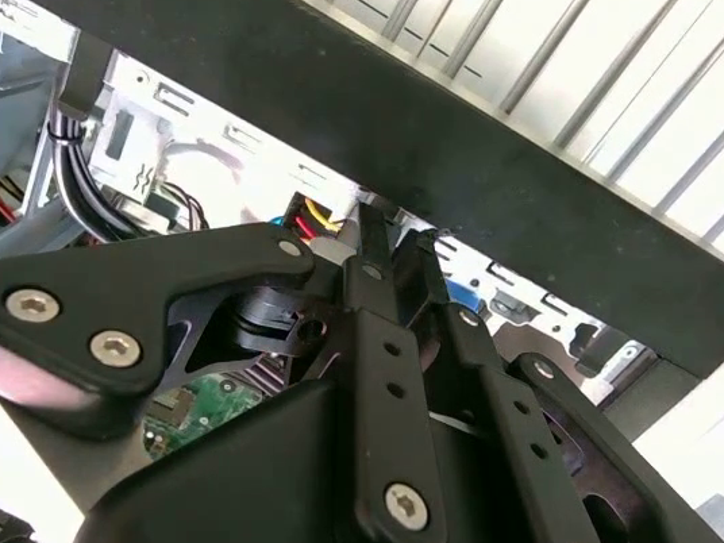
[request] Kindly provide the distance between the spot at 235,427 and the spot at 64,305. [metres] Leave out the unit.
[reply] 0.029
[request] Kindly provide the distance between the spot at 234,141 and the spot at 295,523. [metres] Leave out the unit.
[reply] 0.123
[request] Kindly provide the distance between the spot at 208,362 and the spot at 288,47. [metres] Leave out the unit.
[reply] 0.086
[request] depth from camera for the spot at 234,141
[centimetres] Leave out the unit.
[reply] 15.9
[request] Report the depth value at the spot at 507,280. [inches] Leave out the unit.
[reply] 6.9
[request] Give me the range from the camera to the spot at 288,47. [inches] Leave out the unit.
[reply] 5.6
